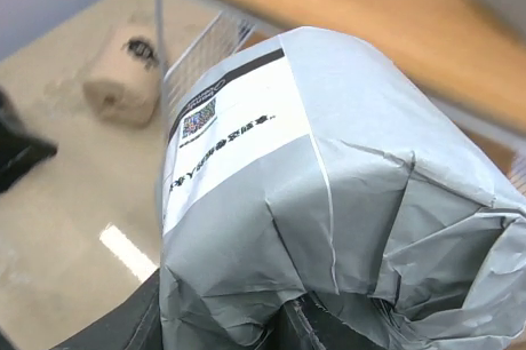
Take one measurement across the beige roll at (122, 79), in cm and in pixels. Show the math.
True span ≈ 14.7 cm
Edges: (114, 121), (134, 25)
Span in the image = √((134 − 114)² + (121 − 25)²) = 98 px
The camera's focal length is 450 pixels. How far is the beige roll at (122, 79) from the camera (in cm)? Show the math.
Depth = focal length × true span / span in the image = 450 × 14.7 / 98 = 67.5 cm
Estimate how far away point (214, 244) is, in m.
0.098
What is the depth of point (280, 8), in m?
0.255
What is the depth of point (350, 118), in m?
0.103
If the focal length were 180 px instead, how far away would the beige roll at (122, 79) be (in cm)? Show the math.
Depth = focal length × true span / span in the image = 180 × 14.7 / 98 = 27.0 cm
